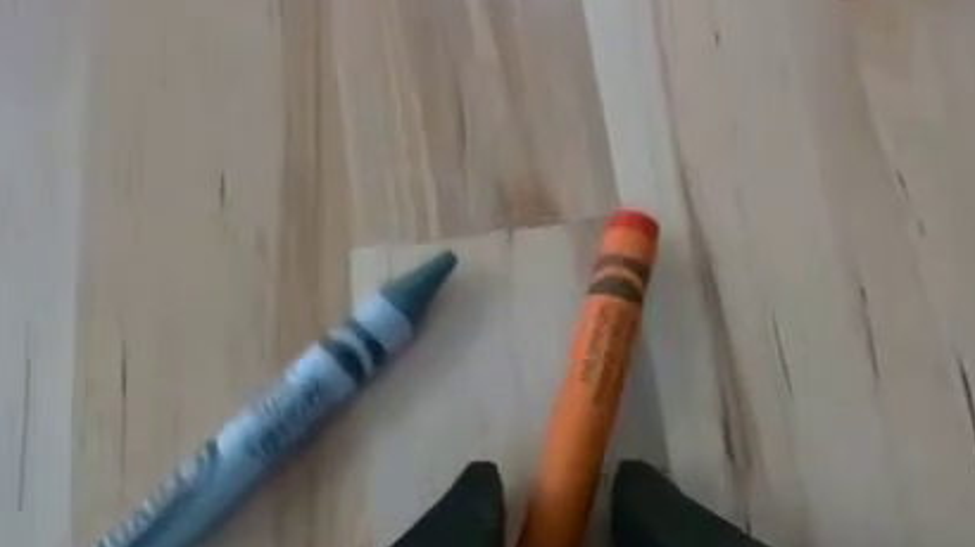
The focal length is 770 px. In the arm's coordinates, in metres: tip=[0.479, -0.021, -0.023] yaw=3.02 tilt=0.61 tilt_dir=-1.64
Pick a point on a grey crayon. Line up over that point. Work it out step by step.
Grey crayon: pixel (241, 450)
Spot straight below the gripper: (565, 510)
Error right in the picture ≈ -0.038 m
Error up in the picture ≈ 0.005 m
Picture right, in the arm's axes = (cos(yaw), sin(yaw)) = (cos(3.02), sin(3.02)) = (-0.993, 0.121)
Picture up, in the arm's axes = (-sin(yaw), cos(yaw)) = (-0.121, -0.993)
Move = error right * picture right + error up * picture up = -0.038 * (-0.993, 0.121) + 0.005 * (-0.121, -0.993) = (0.037, -0.010) m
Target = tip + move = (0.479, -0.021) + (0.037, -0.010) = (0.516, -0.031) m
Length of the move = sqrt(0.037^2 + (-0.010)^2) = 0.038 m
Lined up before the move (within 0.02 m)? 0.038 >= 0.02, so no
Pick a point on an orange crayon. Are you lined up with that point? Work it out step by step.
Orange crayon: pixel (586, 393)
Spot straight below the gripper: (565, 510)
Error right in the picture ≈ 0.002 m
Error up in the picture ≈ 0.010 m
Picture right, in the arm's axes = (cos(yaw), sin(yaw)) = (cos(3.02), sin(3.02)) = (-0.993, 0.121)
Picture up, in the arm's axes = (-sin(yaw), cos(yaw)) = (-0.121, -0.993)
Move = error right * picture right + error up * picture up = 0.002 * (-0.993, 0.121) + 0.010 * (-0.121, -0.993) = (-0.003, -0.010) m
Target = tip + move = (0.479, -0.021) + (-0.003, -0.010) = (0.476, -0.031) m
Length of the move = sqrt((-0.003)^2 + (-0.010)^2) = 0.010 m
Lined up (within 0.02 m)? 0.010 < 0.02, so yes
